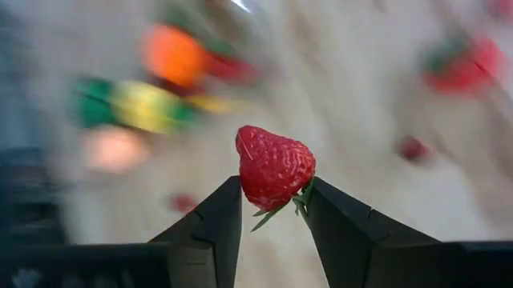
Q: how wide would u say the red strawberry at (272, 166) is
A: ~2.7cm
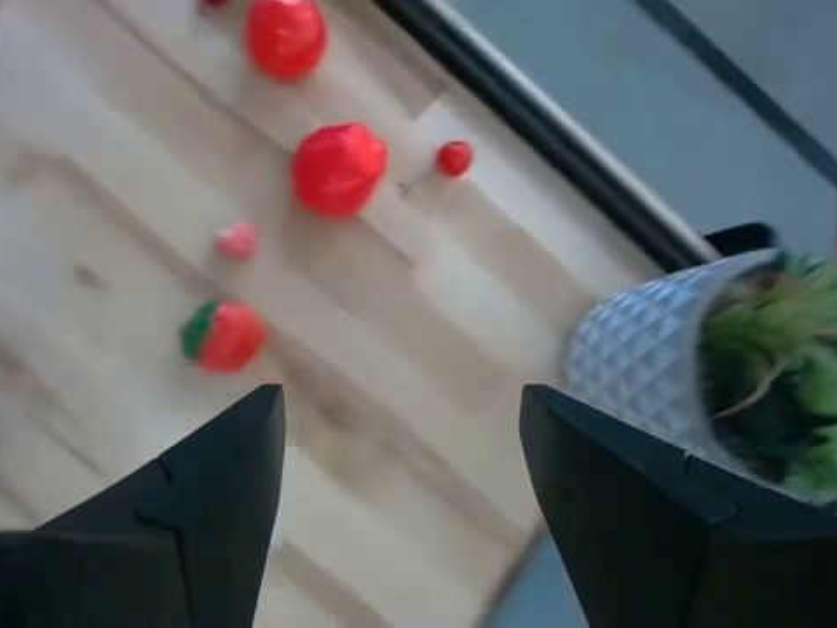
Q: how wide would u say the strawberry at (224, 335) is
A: ~4.3cm
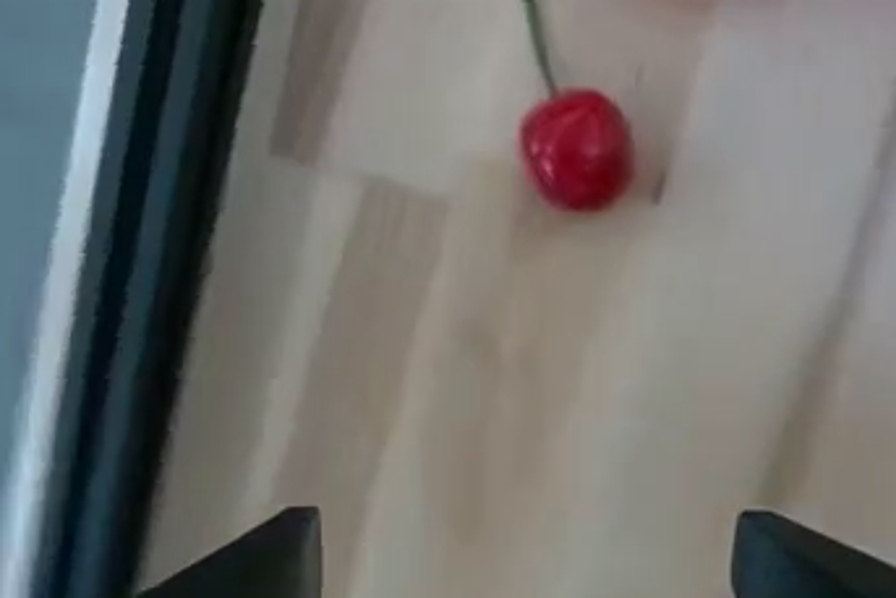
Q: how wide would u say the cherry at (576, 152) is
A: ~2.1cm
